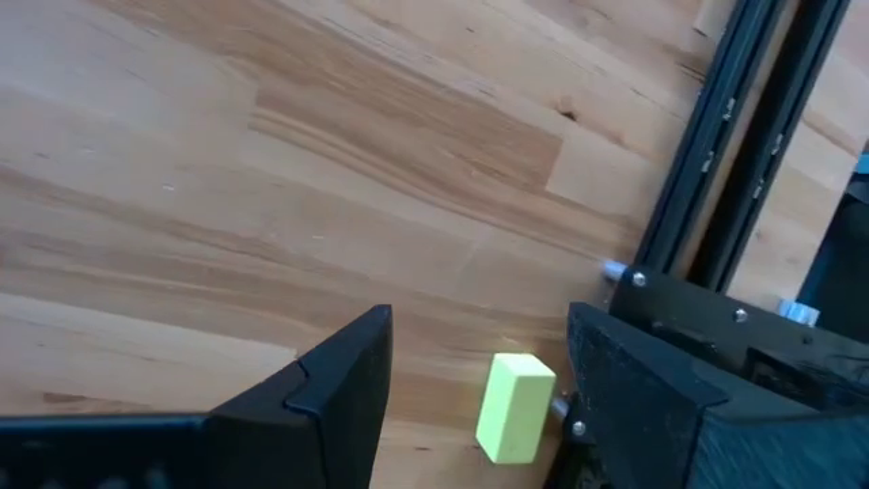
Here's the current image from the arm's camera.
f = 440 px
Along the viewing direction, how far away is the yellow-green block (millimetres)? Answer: 266 millimeters
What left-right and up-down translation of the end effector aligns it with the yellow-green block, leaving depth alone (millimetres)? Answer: 37 millimeters right; 117 millimeters down
